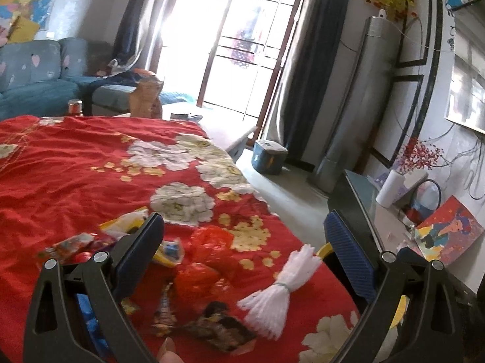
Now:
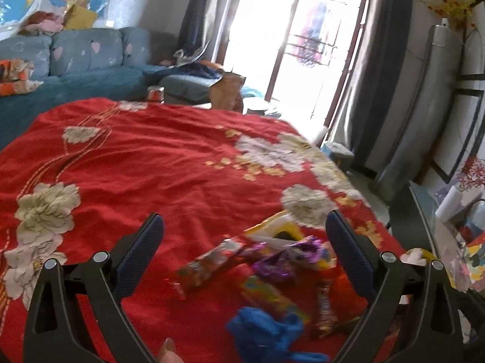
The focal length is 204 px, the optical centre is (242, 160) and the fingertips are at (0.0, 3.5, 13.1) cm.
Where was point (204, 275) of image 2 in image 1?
[58, 259]
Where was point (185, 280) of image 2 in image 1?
[43, 261]
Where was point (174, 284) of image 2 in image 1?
[37, 264]
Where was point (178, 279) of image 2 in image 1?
[39, 261]
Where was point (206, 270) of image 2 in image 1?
[59, 256]
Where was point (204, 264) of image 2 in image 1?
[57, 250]
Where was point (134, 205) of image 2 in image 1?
[29, 207]
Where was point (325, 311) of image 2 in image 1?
[164, 308]
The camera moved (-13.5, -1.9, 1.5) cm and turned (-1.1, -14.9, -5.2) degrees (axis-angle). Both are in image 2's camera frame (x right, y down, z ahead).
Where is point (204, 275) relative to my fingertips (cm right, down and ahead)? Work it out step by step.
Same point in image 1: (58, 259)
Lens distortion: too large to triangulate
Estimated depth ≈ 17.0 cm
Right of the camera ≈ -3.6 cm
Down from the camera ≈ 10.9 cm
Offset = (right, down, depth) − fingertips = (-3.6, 10.9, 17.0) − (0.0, 3.5, 13.1) = (-3.6, 7.4, 3.9) cm
Between the fingers? no
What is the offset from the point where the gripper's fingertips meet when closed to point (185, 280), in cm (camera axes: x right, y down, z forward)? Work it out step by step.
Same point in image 1: (43, 261)
Lens distortion: too large to triangulate
Estimated depth ≈ 15.5 cm
Right of the camera ≈ -5.1 cm
Down from the camera ≈ 10.7 cm
Offset = (right, down, depth) − fingertips = (-5.1, 10.7, 15.5) − (0.0, 3.5, 13.1) = (-5.1, 7.2, 2.4) cm
Between the fingers? no
